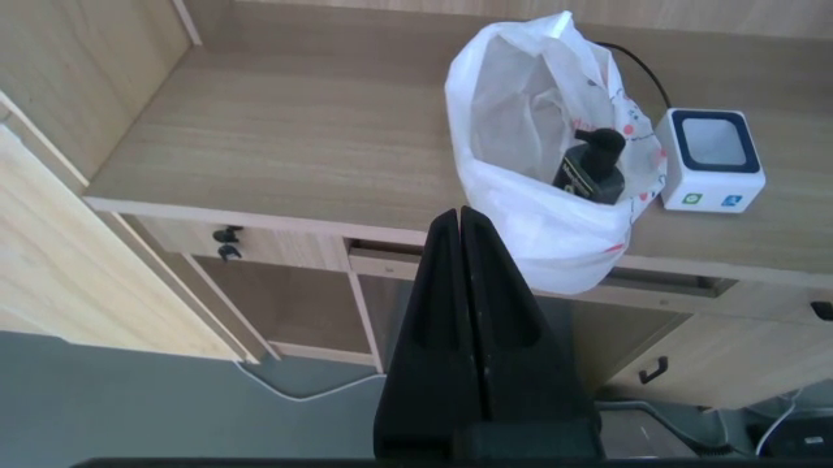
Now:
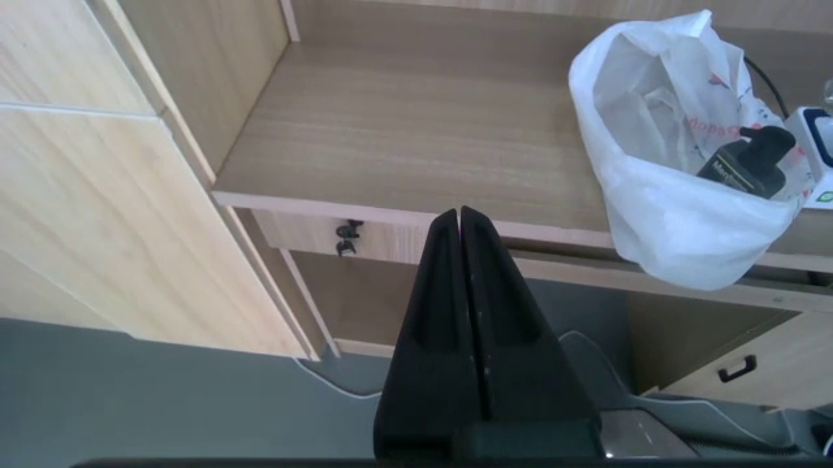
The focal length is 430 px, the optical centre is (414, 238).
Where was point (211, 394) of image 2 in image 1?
[150, 397]
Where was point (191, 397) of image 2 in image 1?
[130, 400]
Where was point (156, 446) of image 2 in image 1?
[90, 450]
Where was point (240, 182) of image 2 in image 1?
[113, 188]
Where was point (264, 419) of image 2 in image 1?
[201, 422]
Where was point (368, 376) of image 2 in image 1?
[307, 378]
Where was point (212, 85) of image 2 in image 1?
[78, 90]
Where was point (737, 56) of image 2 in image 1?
[605, 57]
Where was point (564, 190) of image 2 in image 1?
[436, 193]
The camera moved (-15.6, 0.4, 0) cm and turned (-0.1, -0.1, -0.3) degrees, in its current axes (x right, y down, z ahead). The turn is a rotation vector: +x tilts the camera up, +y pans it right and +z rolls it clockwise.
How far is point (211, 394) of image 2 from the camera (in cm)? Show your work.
Match in image 1: (150, 397)
Lens distortion: small
Corrected for the turn = (150, 397) rotated by (0.1, 0.1, 0.3) degrees = (150, 395)
Disparity in x = 150 − 211 = -61 px
Pixels from centre = 150 − 414 = -264 px
Depth = (focal length × move right − pixels from centre × move ahead) / disparity = (430 × (-15.6) − (-264) × 0) / (-61) = (-6708 − 0) / (-61) = -6708 / (-61) = 110.0 cm
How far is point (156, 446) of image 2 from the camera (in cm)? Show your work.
Match in image 1: (90, 450)
Lens distortion: small
Corrected for the turn = (90, 450) rotated by (0.1, 0.1, 0.3) degrees = (90, 447)
Disparity in x = 90 − 156 = -66 px
Pixels from centre = 90 − 414 = -324 px
Depth = (focal length × move right − pixels from centre × move ahead) / disparity = (430 × (-15.6) − (-324) × 0) / (-66) = (-6708 − 0) / (-66) = -6708 / (-66) = 101.6 cm
